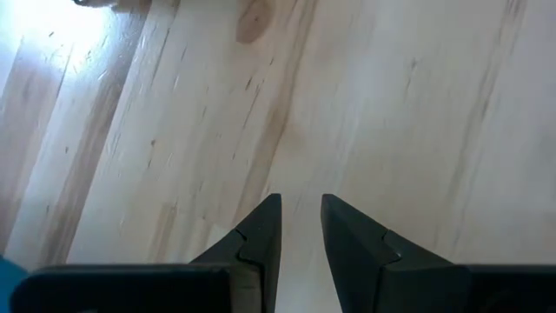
Input: Is the spot at <187, 169> more distant from the camera than 8 centimeters? True or false?
Output: True.
Input: I'd like the distance from the camera to the spot at <265, 71>. Measure in cm. Digits only.
Output: 14.1
Input: Which one's further back, the spot at <143, 255> or the spot at <433, 259>?
Output: spot at <143, 255>
Input: Distance, the spot at <433, 259> to the spot at <265, 71>? Measure in cm. Digits only.
Output: 11.2
